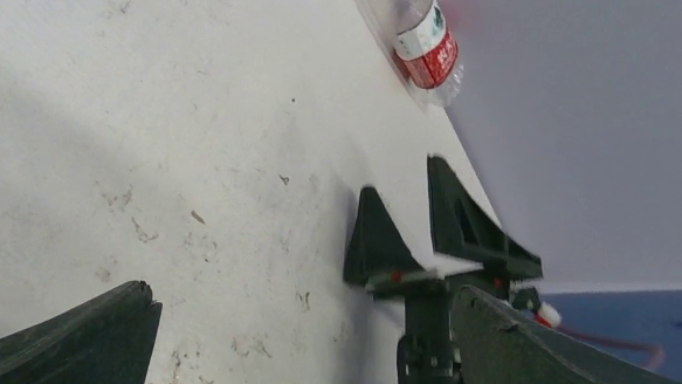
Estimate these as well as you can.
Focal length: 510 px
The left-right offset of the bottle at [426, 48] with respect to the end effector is 110 millimeters right.
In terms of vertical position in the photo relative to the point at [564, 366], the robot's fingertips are further up.
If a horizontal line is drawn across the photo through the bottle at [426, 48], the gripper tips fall below it.
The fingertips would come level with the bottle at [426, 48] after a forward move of 391 millimeters.
